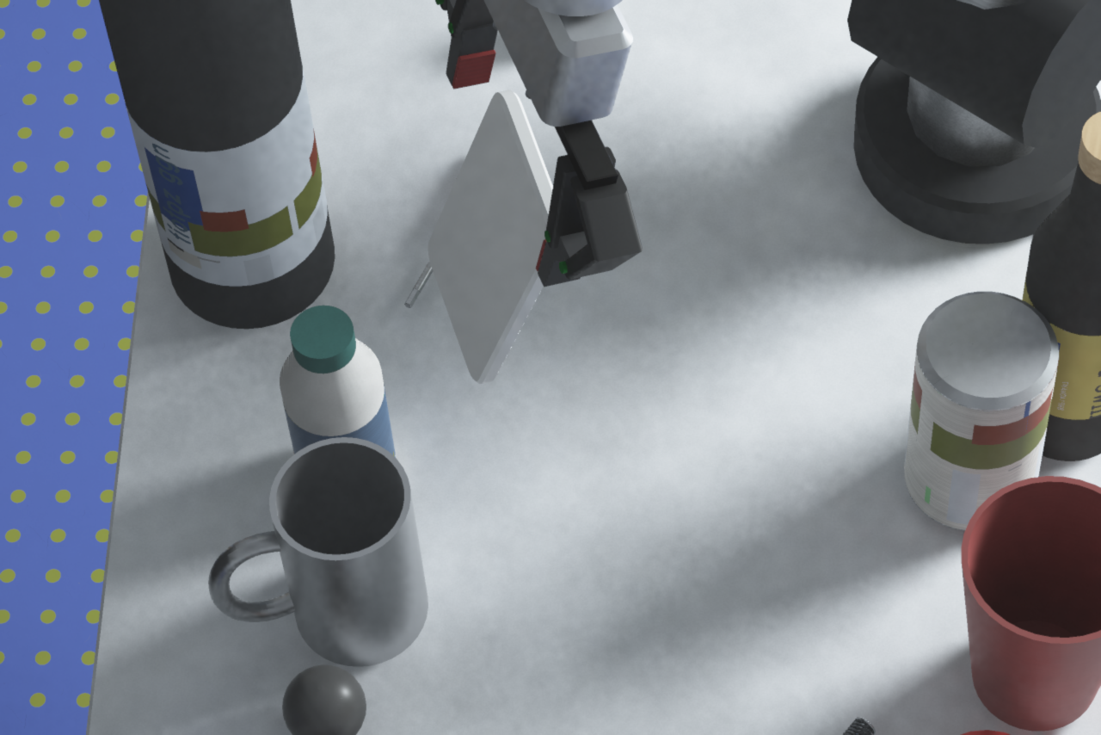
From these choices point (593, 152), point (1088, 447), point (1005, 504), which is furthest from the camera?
point (1088, 447)

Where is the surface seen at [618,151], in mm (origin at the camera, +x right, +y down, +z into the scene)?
(37, -116, 1684)

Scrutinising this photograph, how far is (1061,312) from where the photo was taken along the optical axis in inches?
57.63

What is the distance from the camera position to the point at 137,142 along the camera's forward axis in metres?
1.535

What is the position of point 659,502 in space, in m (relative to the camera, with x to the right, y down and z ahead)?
(0.054, 0.067, 1.566)

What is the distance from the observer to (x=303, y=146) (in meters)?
1.545

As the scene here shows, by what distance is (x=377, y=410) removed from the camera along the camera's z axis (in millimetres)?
1507

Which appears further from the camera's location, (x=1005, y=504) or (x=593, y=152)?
(x=1005, y=504)

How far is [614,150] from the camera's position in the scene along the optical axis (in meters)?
1.684

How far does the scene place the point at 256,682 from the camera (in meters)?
1.522

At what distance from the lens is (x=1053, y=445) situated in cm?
155.9

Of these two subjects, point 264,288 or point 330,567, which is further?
point 264,288

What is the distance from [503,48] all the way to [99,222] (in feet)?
2.950

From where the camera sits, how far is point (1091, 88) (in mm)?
1595

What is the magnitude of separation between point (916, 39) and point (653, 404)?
0.227 meters

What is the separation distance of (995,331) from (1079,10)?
16.8cm

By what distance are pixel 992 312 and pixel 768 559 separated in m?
0.173
